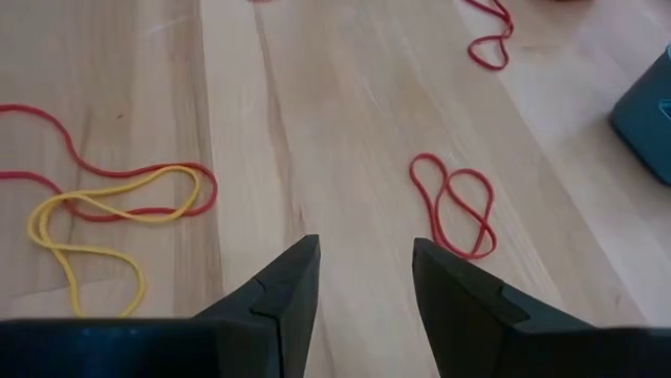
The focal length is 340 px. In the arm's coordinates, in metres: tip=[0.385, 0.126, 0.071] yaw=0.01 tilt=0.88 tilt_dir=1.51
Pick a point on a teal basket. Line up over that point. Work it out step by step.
Teal basket: at (642, 111)
Spot straight below the gripper: (345, 302)
Gap right in the picture: about 0.221 m
Gap up in the picture: about 0.138 m
Picture right, in the arm's axes = (cos(yaw), sin(yaw)) = (cos(0.01), sin(0.01)) = (1.000, 0.010)
Picture up, in the arm's axes = (-sin(yaw), cos(yaw)) = (-0.010, 1.000)
Move = gap right * picture right + gap up * picture up = 0.221 * (1.000, 0.010) + 0.138 * (-0.010, 1.000) = (0.220, 0.140) m
Goal = tip + move = (0.385, 0.126) + (0.220, 0.140) = (0.605, 0.266) m
Length of the move = sqrt(0.220^2 + 0.140^2) = 0.261 m
Lined up already (within 0.02 m)? 0.261 >= 0.02, so no
